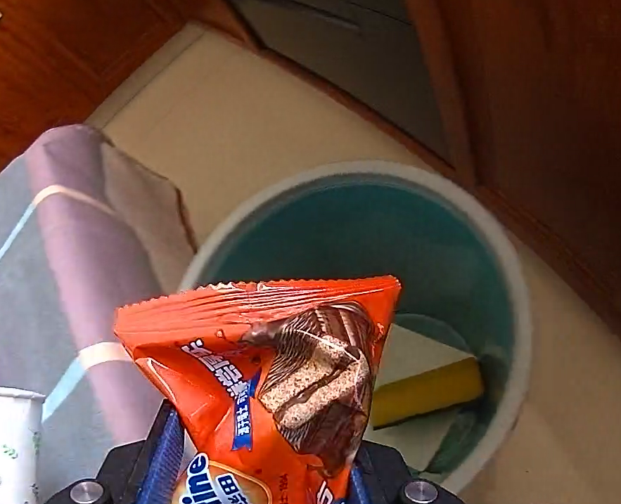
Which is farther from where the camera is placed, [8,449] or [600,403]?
[600,403]

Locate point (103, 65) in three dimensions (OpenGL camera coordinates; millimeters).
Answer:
(-642, 630, -1199)

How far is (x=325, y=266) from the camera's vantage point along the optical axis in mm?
367

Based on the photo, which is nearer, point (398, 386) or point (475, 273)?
point (475, 273)

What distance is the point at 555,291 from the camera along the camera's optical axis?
585mm

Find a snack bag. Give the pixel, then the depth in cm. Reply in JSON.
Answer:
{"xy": [261, 414], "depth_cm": 9.7}

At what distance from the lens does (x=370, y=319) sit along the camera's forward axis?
10.5cm

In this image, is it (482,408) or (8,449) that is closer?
(8,449)

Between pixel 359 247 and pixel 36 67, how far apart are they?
1260 millimetres

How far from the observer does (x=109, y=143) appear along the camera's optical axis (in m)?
0.566

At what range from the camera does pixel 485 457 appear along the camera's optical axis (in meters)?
0.182

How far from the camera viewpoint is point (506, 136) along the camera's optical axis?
0.425 metres

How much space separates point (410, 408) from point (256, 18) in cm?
79.4

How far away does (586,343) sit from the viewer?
53.4 cm

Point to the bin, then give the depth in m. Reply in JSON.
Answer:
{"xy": [517, 301], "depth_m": 0.207}

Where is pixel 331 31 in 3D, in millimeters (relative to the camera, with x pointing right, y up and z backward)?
(40, 329, -586)

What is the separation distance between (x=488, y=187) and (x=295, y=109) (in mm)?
543

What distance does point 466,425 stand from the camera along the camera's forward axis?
14.08 inches

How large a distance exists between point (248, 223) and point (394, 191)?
107 mm
